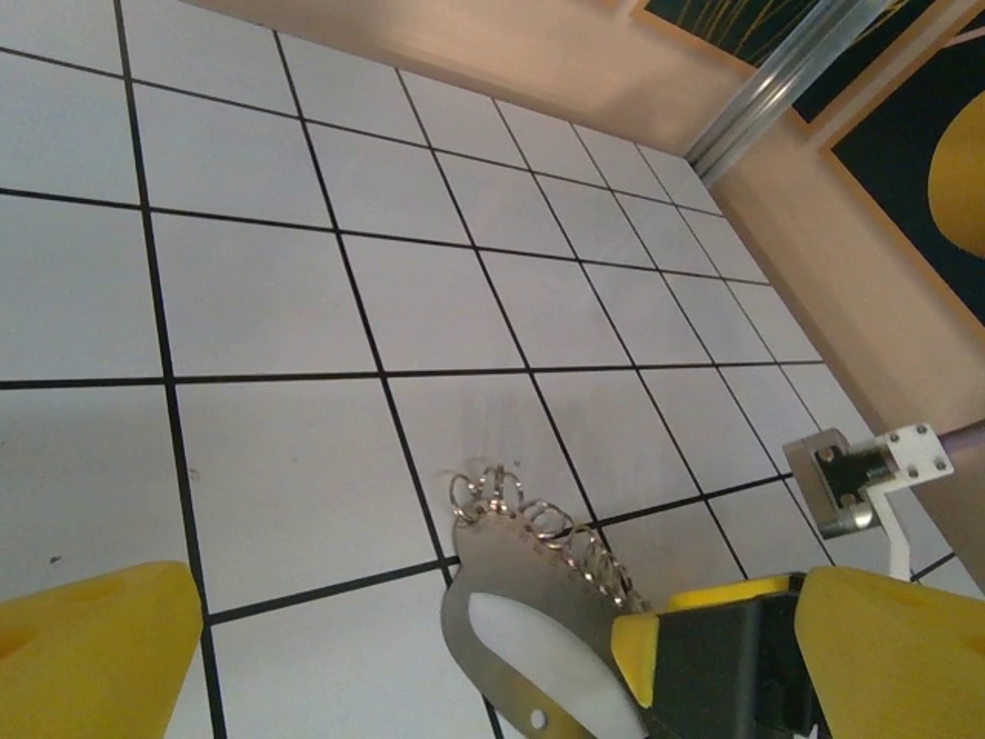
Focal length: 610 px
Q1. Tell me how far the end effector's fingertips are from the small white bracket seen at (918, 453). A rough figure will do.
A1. That's about 20 centimeters.

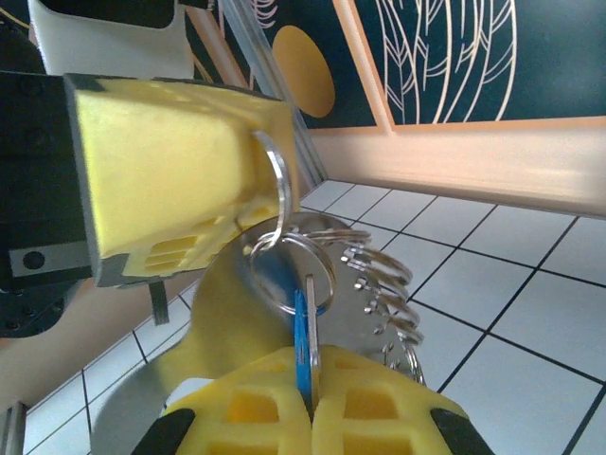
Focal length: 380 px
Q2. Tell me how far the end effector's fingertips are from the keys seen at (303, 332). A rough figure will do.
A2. That's about 2 centimeters.

